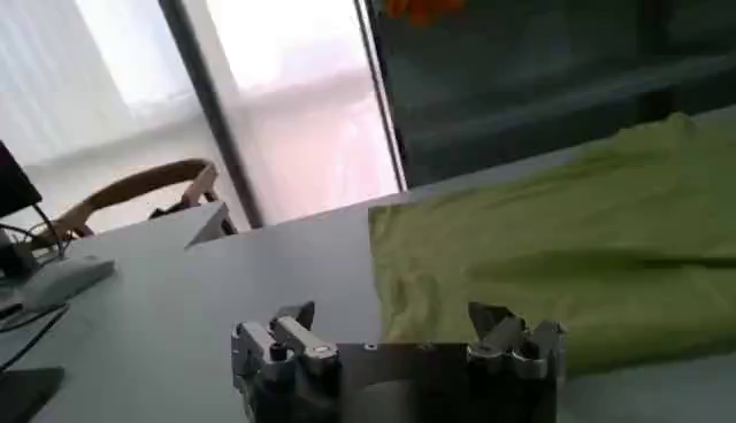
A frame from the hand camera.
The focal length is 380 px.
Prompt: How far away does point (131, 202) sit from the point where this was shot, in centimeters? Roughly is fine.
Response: Maybe 171 centimeters.

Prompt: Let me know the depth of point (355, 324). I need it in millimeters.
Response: It's 293 millimeters away.

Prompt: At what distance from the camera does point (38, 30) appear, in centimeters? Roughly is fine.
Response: Maybe 148 centimeters.

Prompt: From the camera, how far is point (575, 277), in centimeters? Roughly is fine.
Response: It's about 27 centimeters away.

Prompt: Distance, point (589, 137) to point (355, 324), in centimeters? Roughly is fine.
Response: Roughly 142 centimeters.

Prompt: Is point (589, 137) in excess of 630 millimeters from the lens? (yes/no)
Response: yes

